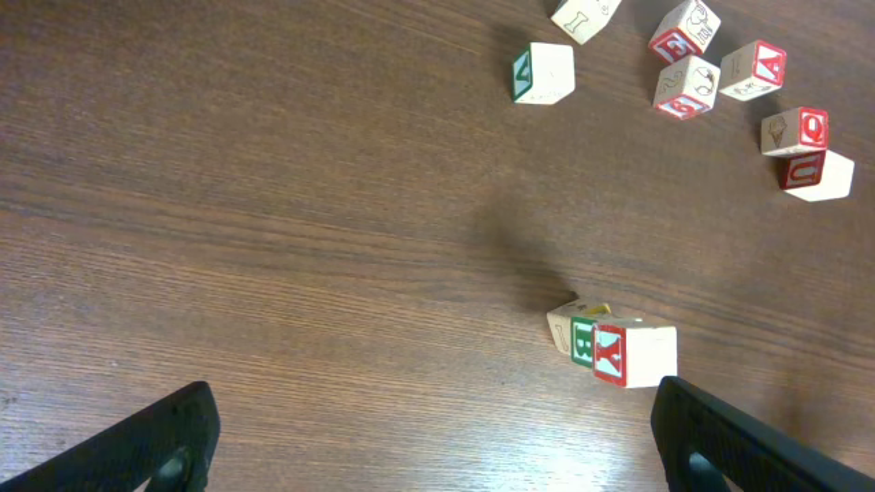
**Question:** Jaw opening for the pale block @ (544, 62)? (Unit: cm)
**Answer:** About 3.9 cm across.

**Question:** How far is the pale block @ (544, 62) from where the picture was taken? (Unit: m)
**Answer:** The pale block @ (544, 62) sits about 0.286 m away.

